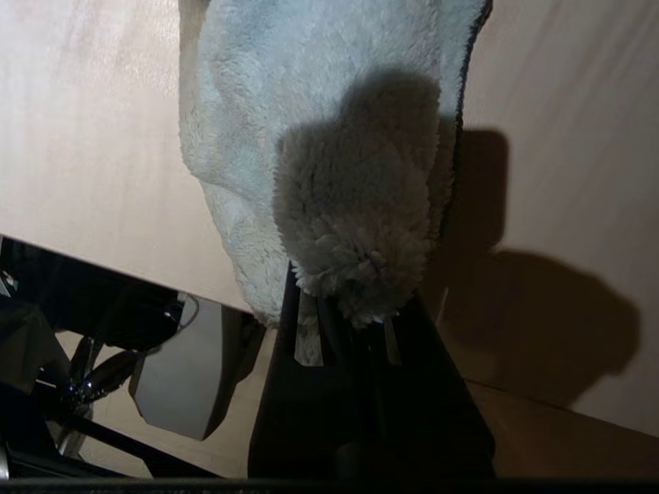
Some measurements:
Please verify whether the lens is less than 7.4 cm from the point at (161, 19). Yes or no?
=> No.
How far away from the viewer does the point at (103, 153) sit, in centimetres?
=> 18.1 cm from the camera.
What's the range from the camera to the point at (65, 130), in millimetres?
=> The camera is 178 mm from the point at (65, 130).
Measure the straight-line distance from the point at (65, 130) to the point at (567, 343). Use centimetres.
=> It comes to 24.3 cm.
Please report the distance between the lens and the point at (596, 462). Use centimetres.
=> The camera is 23.6 cm from the point at (596, 462).
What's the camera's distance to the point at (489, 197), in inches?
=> Around 7.5 in.
